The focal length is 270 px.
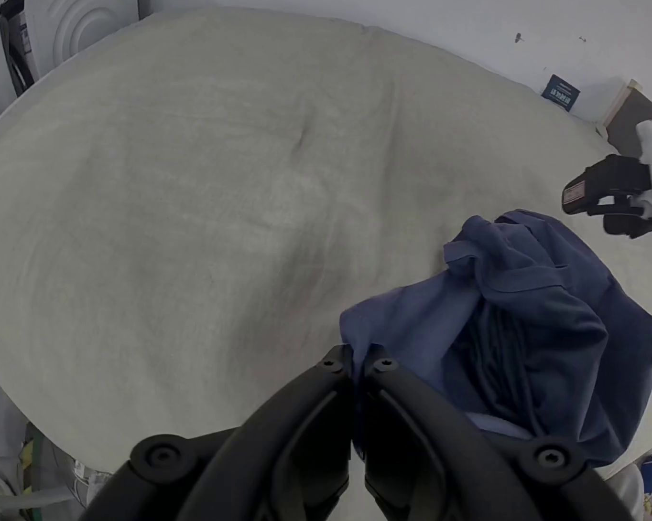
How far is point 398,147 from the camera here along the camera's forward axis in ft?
1.023

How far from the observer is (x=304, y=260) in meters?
0.220

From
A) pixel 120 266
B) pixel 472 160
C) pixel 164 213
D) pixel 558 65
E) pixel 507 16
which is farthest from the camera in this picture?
pixel 558 65

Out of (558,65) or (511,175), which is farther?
(558,65)

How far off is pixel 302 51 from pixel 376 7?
1.903 feet

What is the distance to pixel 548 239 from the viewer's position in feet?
0.546

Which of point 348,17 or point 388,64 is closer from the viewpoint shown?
point 388,64

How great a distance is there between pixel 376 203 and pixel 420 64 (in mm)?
525

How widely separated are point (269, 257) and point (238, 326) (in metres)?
0.061

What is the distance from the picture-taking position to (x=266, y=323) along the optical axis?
190 millimetres

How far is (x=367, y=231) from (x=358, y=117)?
0.187 meters

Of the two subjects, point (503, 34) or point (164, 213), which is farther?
point (503, 34)

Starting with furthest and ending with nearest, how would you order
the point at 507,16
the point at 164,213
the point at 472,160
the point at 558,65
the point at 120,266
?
the point at 558,65
the point at 507,16
the point at 472,160
the point at 164,213
the point at 120,266

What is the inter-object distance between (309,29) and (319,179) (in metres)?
0.614

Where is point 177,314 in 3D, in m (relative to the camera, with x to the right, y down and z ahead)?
(-0.110, 0.042, 0.182)

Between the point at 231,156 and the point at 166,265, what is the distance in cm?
13.4

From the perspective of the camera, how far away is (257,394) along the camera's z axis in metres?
0.166

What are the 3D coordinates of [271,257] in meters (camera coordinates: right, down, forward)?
(-0.044, -0.002, 0.217)

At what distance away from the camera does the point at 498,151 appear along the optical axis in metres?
0.360

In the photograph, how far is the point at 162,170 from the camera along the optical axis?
0.244 metres

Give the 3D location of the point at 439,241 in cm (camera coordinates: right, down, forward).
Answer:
(11.0, -1.7, 25.0)

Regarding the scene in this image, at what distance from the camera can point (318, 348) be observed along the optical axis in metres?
0.187

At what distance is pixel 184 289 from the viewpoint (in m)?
0.192
